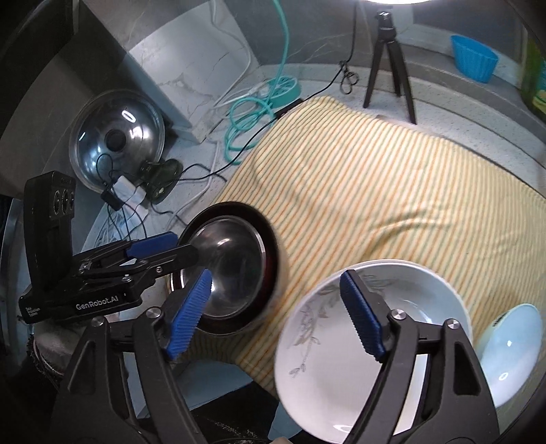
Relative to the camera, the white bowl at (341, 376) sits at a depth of 15.4 cm.
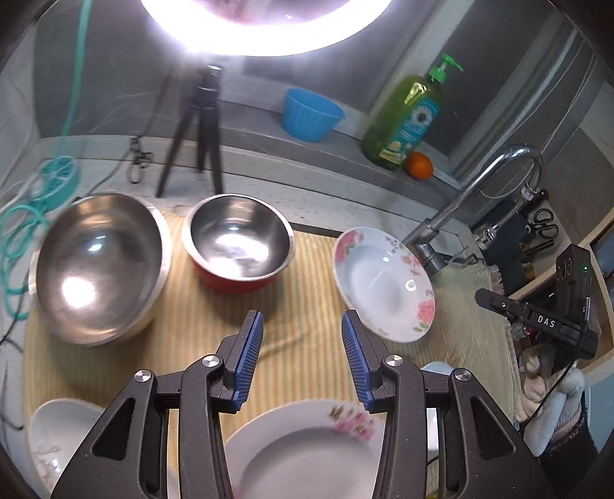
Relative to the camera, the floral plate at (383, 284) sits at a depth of 33.3 cm.
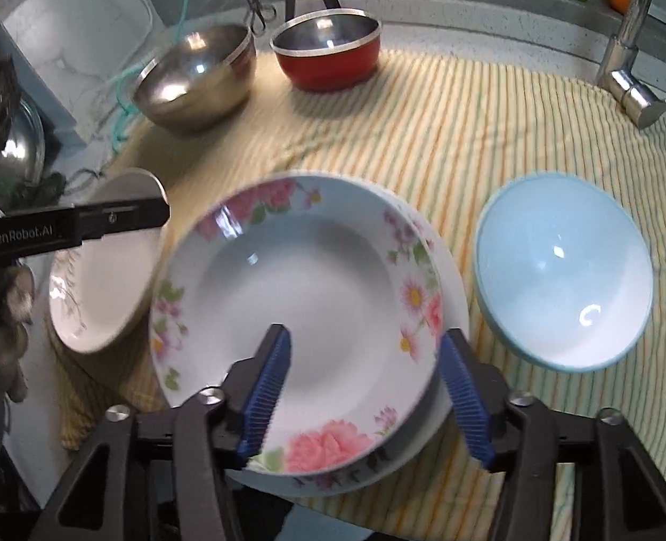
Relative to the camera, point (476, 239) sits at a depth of 14.5 cm.
